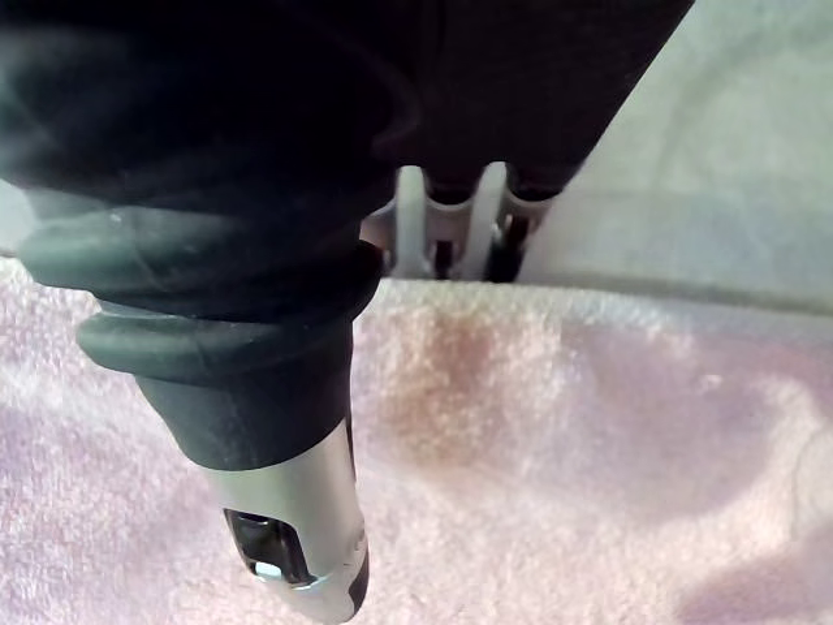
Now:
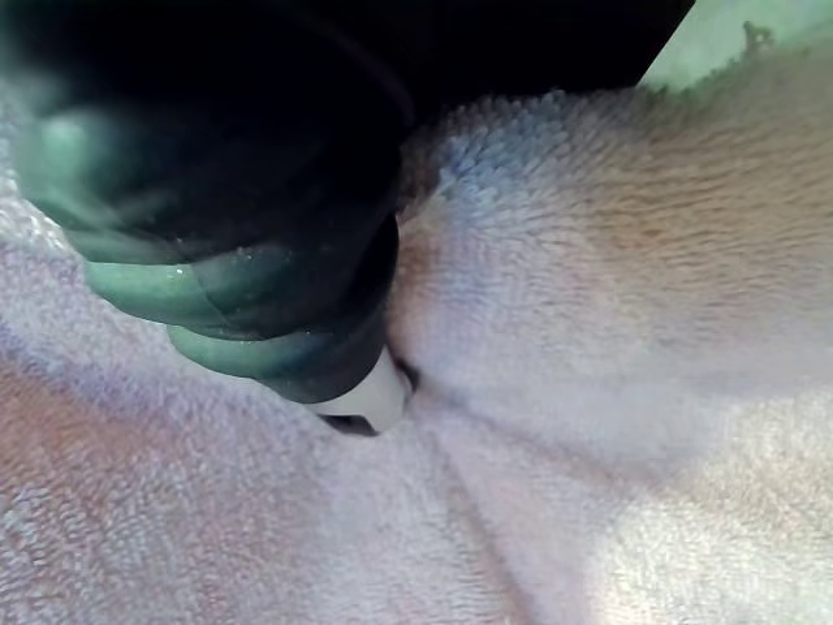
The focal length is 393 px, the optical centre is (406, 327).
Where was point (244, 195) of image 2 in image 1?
on the gripper
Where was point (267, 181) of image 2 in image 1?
on the gripper
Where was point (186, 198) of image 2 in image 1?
on the gripper
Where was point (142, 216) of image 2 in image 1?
on the gripper
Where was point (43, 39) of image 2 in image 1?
on the gripper
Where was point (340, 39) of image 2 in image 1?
on the gripper
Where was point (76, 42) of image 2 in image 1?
on the gripper
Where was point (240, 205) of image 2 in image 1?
on the gripper
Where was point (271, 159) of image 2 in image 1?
on the gripper
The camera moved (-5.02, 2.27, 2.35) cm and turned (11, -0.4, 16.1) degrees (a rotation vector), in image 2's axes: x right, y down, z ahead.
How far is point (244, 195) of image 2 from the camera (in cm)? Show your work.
In image 1: it moves with the camera, so can't triangulate
Depth by eye ≈ 5.2 cm
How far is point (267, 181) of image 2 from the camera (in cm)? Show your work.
In image 1: it moves with the camera, so can't triangulate
Depth by eye ≈ 5.3 cm
